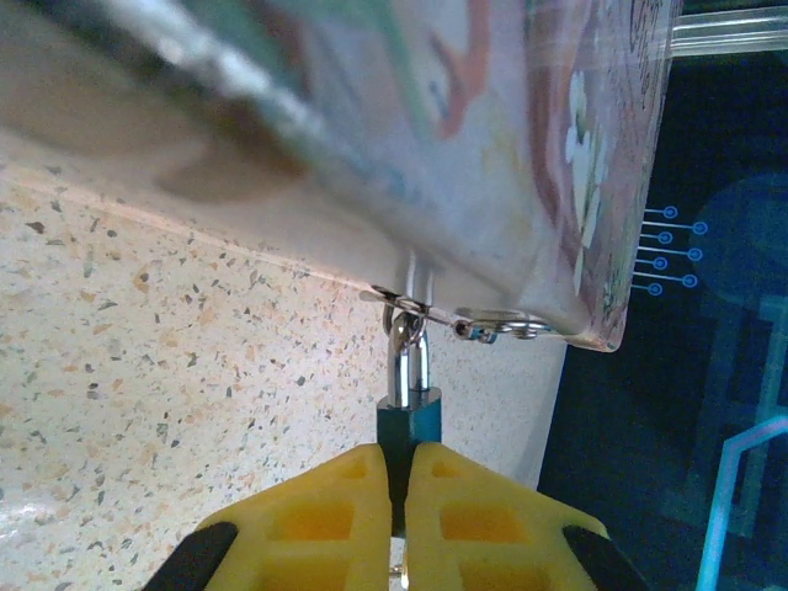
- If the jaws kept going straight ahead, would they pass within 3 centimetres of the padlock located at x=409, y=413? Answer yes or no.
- Yes.
